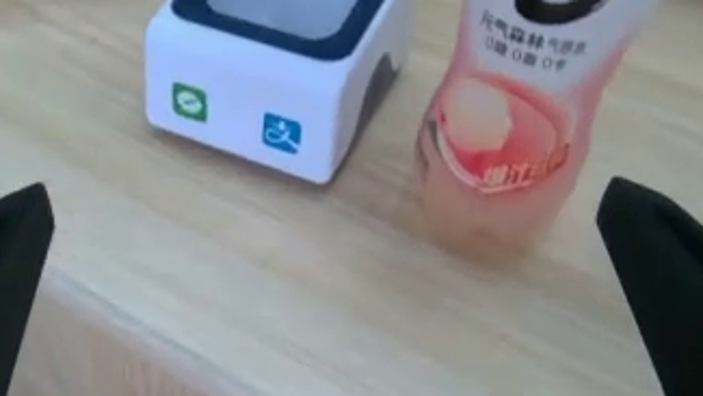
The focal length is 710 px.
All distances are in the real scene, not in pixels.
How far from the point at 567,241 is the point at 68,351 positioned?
24.6cm

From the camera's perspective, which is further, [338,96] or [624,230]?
[338,96]

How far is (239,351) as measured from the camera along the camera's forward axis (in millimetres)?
281

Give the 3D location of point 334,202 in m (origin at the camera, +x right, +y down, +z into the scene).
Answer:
(-0.009, 0.002, 0.334)

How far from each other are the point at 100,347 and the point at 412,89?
208mm

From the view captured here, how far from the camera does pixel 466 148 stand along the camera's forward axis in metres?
0.277

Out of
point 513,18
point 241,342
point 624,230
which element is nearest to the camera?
point 624,230

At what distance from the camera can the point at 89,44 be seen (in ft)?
1.304

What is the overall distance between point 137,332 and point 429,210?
0.135 meters

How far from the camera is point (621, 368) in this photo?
0.289 m

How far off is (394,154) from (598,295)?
11.4 cm

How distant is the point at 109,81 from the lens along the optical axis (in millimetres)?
378

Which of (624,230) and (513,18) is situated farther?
(513,18)

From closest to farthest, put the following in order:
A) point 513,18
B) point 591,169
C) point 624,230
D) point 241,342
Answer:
point 624,230 < point 513,18 < point 241,342 < point 591,169

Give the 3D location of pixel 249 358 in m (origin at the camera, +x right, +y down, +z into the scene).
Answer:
(-0.041, 0.065, 0.280)

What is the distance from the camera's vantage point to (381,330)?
0.292m

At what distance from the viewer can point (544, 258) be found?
321 mm

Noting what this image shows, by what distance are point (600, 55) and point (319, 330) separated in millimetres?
146

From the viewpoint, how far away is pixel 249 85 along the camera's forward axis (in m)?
0.304

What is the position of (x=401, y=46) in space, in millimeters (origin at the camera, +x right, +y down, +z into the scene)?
(24, -78, 374)

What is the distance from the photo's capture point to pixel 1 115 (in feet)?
1.169

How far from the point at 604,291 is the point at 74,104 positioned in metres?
0.274
